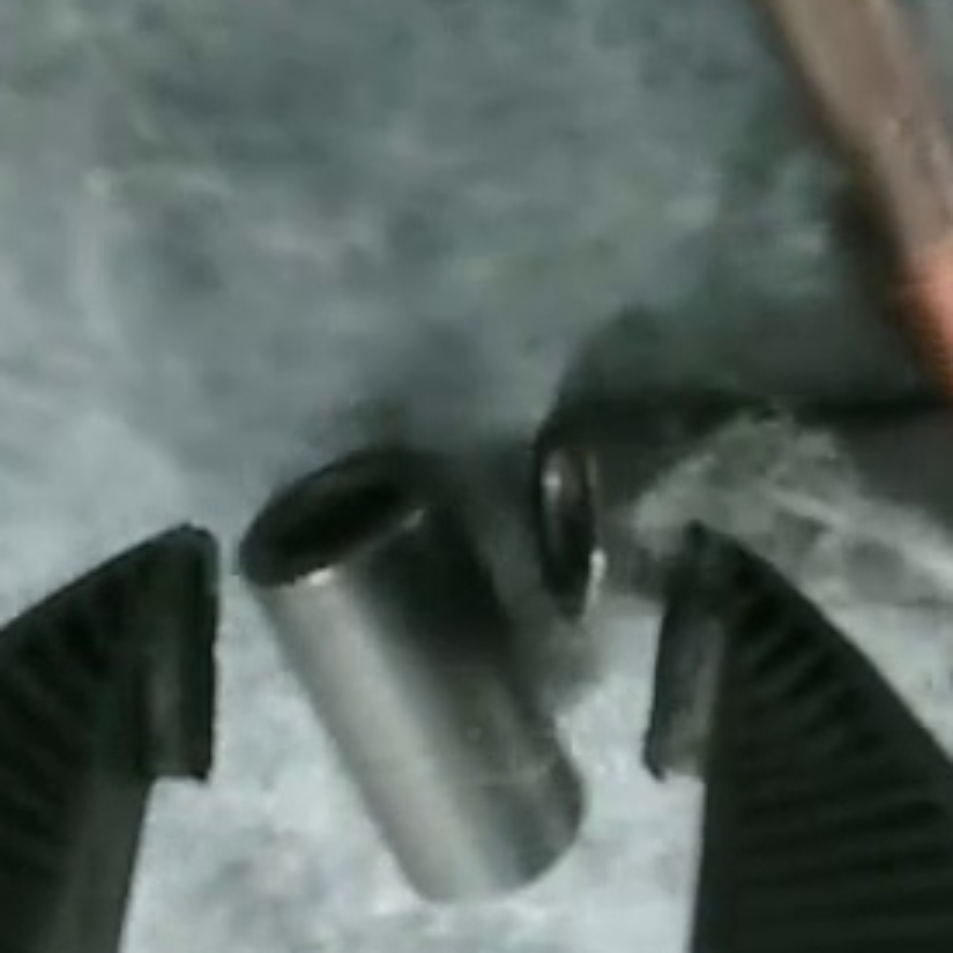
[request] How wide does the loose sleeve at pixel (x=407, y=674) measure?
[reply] about 17 mm
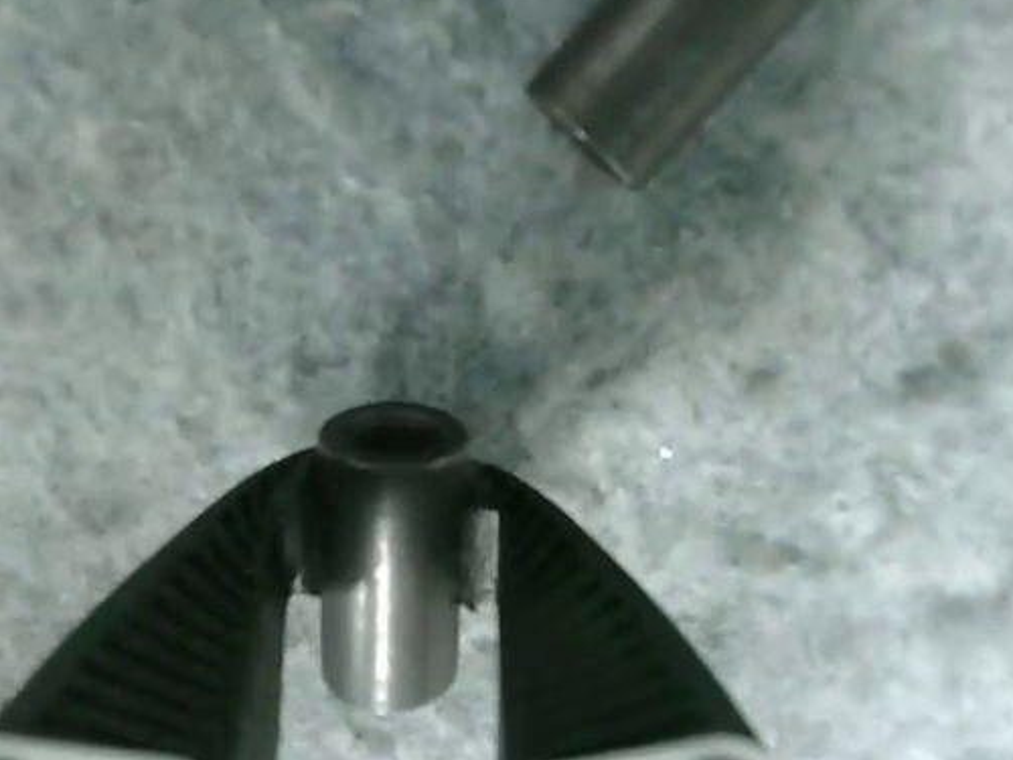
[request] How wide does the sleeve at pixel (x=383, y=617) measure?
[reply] about 20 mm
